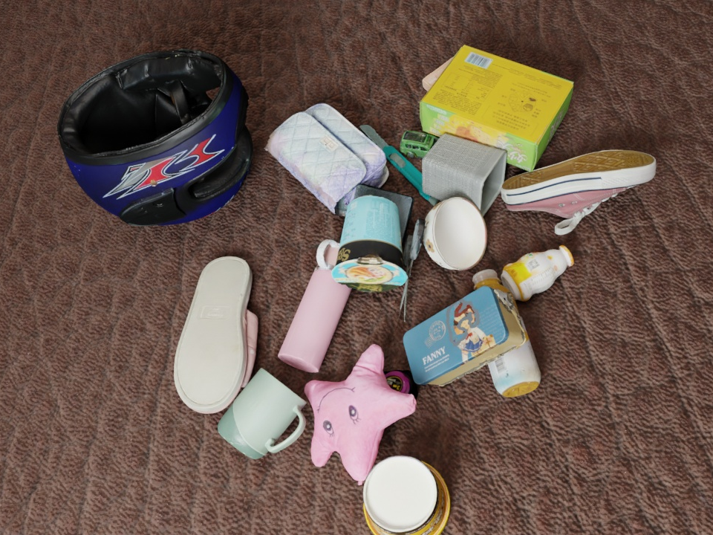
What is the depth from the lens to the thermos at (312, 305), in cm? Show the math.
Opposite edges: (338, 244), (292, 367)
Actual span across the line of sight ≈ 20.0 cm
Span in the image = √((338 - 292)² + (367 - 244)²) = 131 px
Focal length ≈ 680 px
Depth = focal length × actual span / span in the image = 680 × 20.0 / 131 = 103.8 cm
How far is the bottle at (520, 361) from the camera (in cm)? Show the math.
Opposite edges: (481, 270), (523, 395)
Actual span across the line of sight ≈ 19.4 cm
Span in the image = √((523 - 481)² + (395 - 270)²) = 132 px
Depth = focal length × actual span / span in the image = 680 × 19.4 / 132 = 99.9 cm
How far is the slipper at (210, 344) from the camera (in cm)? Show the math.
Opposite edges: (242, 259), (198, 412)
Actual span across the line of sight ≈ 24.5 cm
Span in the image = √((242 - 198)² + (412 - 259)²) = 159 px
Depth = focal length × actual span / span in the image = 680 × 24.5 / 159 = 104.8 cm
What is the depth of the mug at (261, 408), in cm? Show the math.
Opposite edges: (290, 389), (240, 452)
Actual span across the line of sight ≈ 11.4 cm
Span in the image = √((290 - 240)² + (452 - 389)²) = 80 px
Depth = focal length × actual span / span in the image = 680 × 11.4 / 80 = 96.9 cm
